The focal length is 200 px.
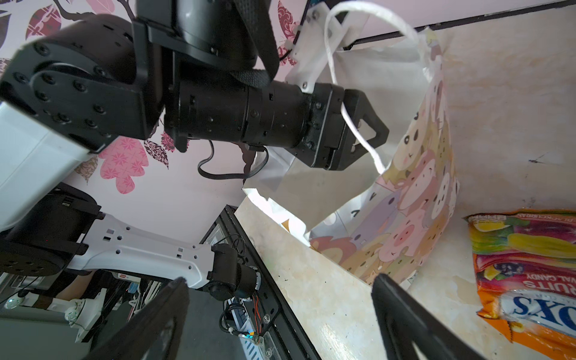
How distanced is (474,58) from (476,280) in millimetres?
406

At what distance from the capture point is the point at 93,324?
0.941 m

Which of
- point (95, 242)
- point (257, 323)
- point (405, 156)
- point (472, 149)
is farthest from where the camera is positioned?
point (257, 323)

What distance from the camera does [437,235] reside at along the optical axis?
255 millimetres

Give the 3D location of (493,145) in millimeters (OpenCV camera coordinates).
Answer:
(340, -37, 319)

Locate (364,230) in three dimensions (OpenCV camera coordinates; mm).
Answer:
(65, 43, 154)

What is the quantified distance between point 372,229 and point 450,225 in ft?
0.788

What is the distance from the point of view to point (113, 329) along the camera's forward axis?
902 mm

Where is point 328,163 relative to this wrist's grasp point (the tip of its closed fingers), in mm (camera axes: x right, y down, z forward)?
(45, -57, 90)

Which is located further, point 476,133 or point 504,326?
point 476,133

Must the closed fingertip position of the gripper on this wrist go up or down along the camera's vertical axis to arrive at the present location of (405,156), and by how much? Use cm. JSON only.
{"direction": "up", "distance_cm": 6.0}

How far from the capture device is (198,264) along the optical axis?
0.353 meters

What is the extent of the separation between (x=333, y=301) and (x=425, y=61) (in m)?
0.361

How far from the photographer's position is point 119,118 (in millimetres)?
130

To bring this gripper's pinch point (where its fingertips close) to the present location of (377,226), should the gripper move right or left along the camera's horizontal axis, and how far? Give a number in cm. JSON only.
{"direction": "right", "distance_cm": 8.0}

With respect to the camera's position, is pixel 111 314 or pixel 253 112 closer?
pixel 253 112

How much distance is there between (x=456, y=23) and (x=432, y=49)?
52.2cm

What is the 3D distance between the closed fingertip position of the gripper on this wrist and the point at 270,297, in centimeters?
39.4

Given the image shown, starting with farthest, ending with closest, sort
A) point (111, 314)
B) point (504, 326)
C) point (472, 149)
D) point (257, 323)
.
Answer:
point (111, 314), point (257, 323), point (472, 149), point (504, 326)

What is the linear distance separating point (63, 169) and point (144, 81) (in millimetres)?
117

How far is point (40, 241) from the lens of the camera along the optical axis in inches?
9.22

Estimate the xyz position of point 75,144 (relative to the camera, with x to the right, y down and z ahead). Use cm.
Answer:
(-15.0, -1.8, 14.8)

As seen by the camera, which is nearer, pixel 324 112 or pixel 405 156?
pixel 405 156

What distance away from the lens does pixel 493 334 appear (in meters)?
0.234

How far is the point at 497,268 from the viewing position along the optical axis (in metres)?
0.233

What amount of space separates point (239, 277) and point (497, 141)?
51.2cm

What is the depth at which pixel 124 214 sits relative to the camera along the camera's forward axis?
594mm
